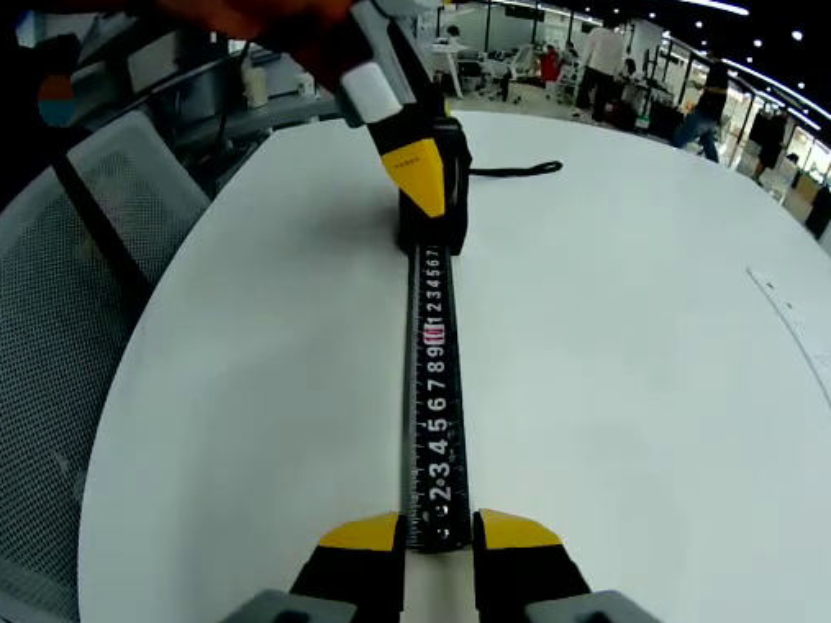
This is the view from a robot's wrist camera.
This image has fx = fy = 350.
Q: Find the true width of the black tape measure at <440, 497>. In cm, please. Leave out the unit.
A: 2.2
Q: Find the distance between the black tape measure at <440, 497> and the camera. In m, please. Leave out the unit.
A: 0.119
